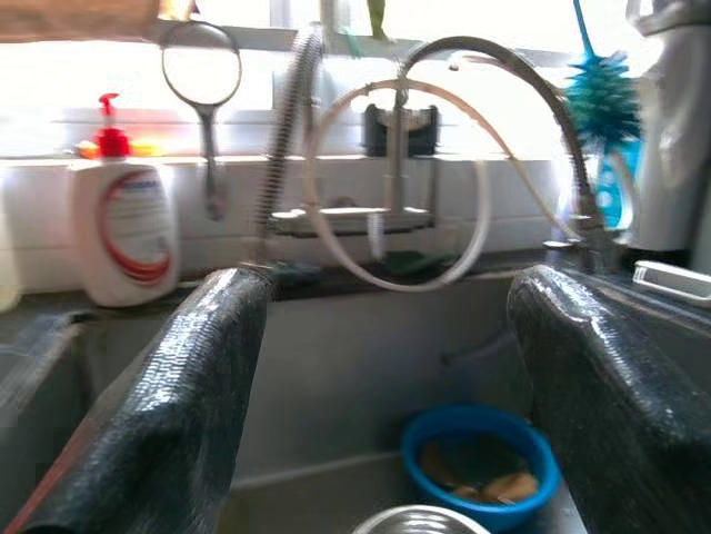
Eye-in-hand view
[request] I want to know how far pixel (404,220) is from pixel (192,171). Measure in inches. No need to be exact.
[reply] Approximately 9 inches.
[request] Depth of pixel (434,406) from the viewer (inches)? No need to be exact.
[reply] Maybe 22 inches.
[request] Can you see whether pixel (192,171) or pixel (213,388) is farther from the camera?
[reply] I'd go with pixel (192,171).
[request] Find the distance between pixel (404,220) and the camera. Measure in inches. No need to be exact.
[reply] Depth: 19 inches.
